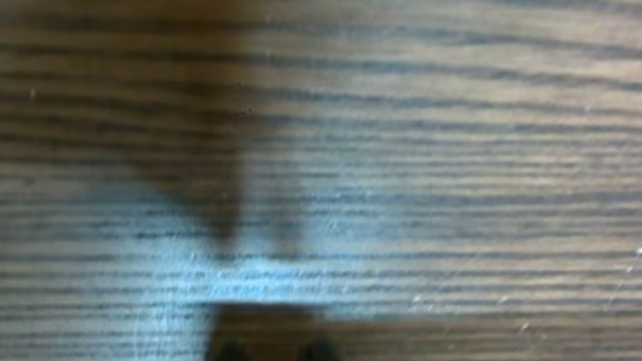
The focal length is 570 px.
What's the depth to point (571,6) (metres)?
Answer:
Somewhere near 0.096 metres.
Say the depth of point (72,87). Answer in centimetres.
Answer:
It's roughly 8.8 centimetres from the lens.
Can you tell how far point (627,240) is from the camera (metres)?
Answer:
Somewhere near 0.121 metres.
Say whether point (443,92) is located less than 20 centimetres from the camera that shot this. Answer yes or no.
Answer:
Yes
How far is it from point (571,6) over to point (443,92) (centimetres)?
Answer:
2.5 centimetres
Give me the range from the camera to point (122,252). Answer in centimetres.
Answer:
About 10.4 centimetres.
